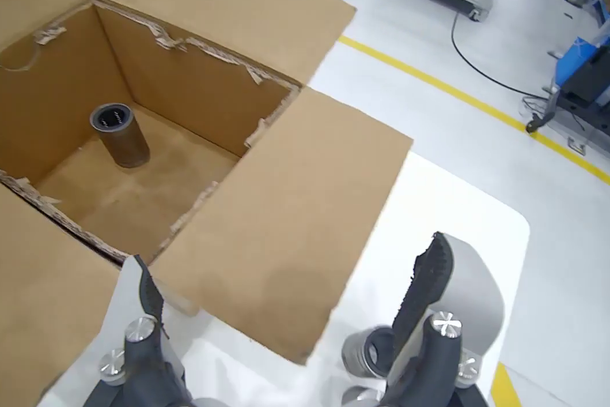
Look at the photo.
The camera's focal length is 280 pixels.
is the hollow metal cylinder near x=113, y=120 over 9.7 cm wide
No.
